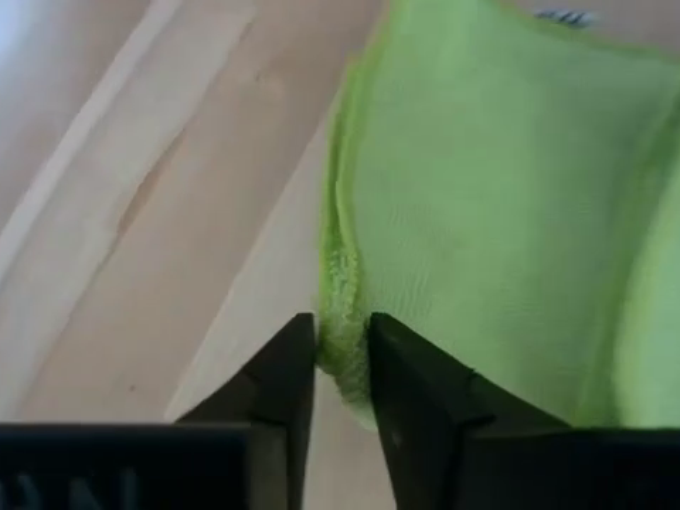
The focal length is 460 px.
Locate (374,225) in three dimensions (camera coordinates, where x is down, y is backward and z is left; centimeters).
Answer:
(-0.9, -13.8, -1.0)

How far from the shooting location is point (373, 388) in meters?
0.099

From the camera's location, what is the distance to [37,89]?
0.182 m

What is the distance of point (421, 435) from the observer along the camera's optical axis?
7.2 cm

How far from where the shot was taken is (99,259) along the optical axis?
0.162 meters

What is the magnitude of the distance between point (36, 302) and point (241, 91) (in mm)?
111

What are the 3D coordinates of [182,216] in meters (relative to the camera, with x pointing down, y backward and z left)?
(-0.014, -0.165, 0.059)

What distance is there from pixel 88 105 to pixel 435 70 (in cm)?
13.7

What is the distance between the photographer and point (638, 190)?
15.0 cm

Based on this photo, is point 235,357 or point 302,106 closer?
point 235,357

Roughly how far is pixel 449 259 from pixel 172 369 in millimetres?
98

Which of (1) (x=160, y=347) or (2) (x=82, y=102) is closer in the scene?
(1) (x=160, y=347)

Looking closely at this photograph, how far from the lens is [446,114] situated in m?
0.151

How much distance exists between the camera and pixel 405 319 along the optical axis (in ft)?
0.436

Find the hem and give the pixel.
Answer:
[342,347]

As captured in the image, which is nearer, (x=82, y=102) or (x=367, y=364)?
(x=367, y=364)

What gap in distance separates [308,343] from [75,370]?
11.1 centimetres

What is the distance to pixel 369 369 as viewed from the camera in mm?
99
